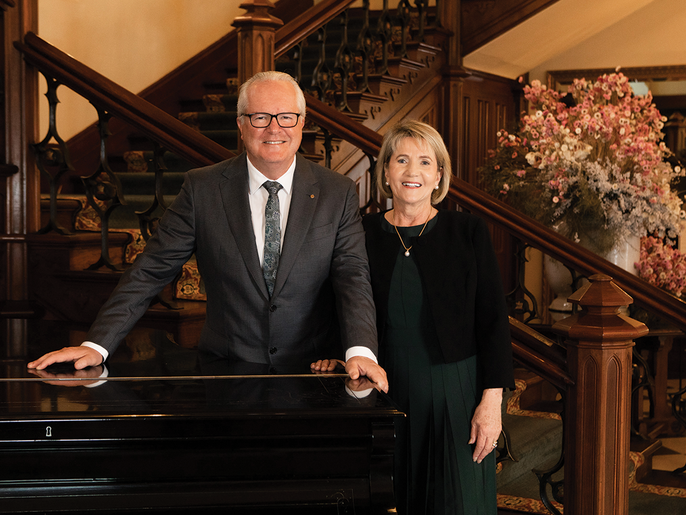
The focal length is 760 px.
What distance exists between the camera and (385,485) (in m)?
1.38

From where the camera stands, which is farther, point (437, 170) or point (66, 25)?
point (66, 25)

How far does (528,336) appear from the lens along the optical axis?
2486mm

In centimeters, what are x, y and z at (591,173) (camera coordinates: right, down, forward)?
(135, -46, 415)

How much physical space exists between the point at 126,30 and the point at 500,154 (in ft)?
9.74

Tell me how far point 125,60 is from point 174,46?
1.74 feet

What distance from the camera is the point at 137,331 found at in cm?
243

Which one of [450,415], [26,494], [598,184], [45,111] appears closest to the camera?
[26,494]

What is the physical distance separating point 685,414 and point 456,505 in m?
3.82

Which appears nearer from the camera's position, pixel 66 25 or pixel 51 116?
pixel 51 116

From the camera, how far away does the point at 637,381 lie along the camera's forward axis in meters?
4.22

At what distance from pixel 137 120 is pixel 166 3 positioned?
347cm

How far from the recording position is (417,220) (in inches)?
82.6

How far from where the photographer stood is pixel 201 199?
200 cm

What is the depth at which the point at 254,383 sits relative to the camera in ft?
5.25

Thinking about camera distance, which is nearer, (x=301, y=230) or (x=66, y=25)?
(x=301, y=230)

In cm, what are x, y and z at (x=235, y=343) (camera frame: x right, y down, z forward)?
(-28, 22, 197)

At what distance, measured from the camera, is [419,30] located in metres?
5.67

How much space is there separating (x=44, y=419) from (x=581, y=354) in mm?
1645

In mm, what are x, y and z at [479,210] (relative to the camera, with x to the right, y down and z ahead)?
(542, -187, 3035)

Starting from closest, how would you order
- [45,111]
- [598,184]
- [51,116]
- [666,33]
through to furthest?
[51,116] → [598,184] → [45,111] → [666,33]

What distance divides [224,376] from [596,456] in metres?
1.29

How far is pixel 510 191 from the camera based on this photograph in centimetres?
463
